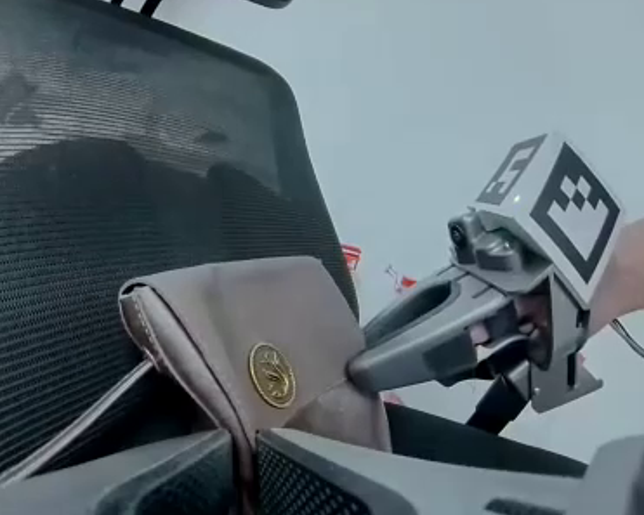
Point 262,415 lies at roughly 4.1 inches from the camera.
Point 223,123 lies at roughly 10.1 inches from the camera.
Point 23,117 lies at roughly 3.3 inches from the camera.
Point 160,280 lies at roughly 3.7 inches from the camera.
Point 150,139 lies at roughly 6.5 inches from the camera.
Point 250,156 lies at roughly 10.8 inches from the camera.
